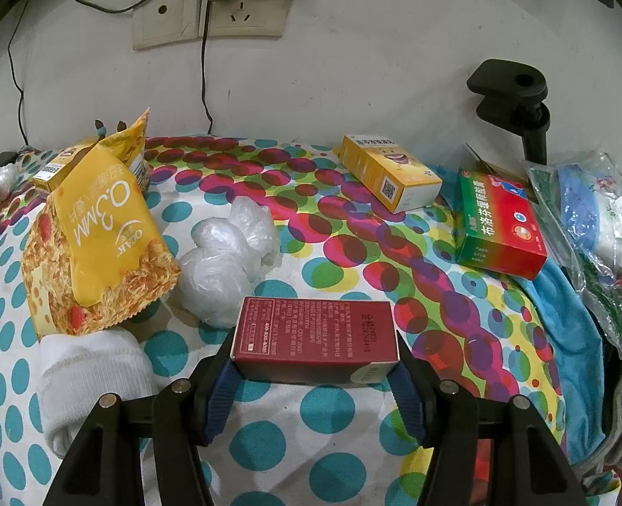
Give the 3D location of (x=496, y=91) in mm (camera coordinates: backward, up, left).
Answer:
(-163, 147, -162)

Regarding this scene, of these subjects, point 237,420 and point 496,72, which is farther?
point 496,72

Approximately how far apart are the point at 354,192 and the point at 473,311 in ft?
0.437

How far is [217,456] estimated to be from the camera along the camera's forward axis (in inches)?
3.30

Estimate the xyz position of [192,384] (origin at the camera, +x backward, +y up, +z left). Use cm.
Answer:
(-7.3, -4.2, 3.8)

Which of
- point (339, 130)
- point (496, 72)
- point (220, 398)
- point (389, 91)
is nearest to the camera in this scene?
point (220, 398)

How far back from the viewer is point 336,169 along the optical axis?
24.4 cm

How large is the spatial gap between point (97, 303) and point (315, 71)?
0.844 ft

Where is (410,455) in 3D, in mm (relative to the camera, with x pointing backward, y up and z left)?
(-92, -93, -46)

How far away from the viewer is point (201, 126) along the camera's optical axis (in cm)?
26.3

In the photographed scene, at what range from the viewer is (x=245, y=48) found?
0.656ft

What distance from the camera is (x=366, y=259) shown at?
170 millimetres

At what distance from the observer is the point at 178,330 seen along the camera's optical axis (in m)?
0.121

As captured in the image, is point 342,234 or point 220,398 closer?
point 220,398

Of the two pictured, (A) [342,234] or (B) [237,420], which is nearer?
(B) [237,420]

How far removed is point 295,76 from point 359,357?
0.254 m

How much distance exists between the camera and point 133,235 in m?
0.092

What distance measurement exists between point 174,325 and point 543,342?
9.86 inches

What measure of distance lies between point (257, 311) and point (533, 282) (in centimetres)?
22.7

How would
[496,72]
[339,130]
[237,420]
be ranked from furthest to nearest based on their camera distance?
[339,130], [496,72], [237,420]

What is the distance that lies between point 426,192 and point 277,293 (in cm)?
15.0

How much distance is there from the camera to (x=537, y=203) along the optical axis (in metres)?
0.195

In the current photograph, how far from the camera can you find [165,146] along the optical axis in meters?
0.248
